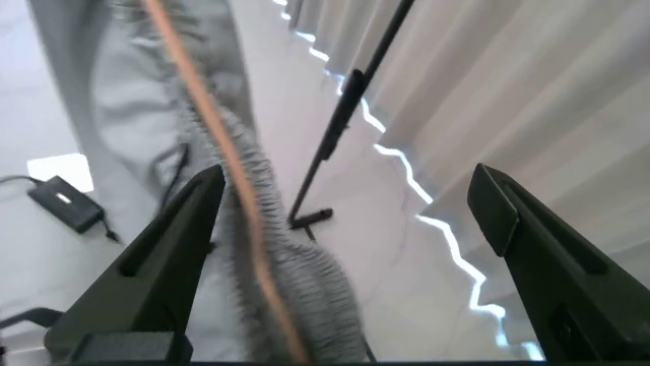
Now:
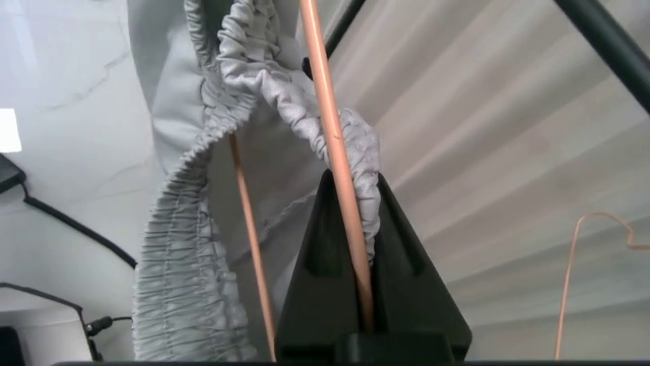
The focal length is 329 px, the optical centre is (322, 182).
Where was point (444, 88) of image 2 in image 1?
[494, 80]
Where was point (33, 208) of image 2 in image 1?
[113, 242]
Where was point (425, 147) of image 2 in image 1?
[479, 144]
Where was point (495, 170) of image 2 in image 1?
[563, 159]
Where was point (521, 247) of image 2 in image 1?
[606, 240]
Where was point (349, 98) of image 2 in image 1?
[392, 103]
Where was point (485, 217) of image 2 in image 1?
[558, 210]
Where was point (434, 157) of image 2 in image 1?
[491, 152]
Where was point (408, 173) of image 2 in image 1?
[464, 172]
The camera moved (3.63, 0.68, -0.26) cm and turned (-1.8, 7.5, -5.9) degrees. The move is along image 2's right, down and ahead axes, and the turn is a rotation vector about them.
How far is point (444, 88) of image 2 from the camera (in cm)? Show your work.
Same point in image 1: (494, 80)
Lens distortion: small
Corrected for the turn = (494, 80) rotated by (1.8, -7.5, 5.9) degrees = (453, 90)
Shift in x = 453 - 444 = 9 px, too small to triangulate
Depth ~ 118.9 cm
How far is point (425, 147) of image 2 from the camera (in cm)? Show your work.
Same point in image 1: (479, 144)
Lens distortion: small
Corrected for the turn = (479, 144) rotated by (1.8, -7.5, 5.9) degrees = (433, 149)
Shift in x = 433 - 425 = 8 px, too small to triangulate
Depth ~ 130.2 cm
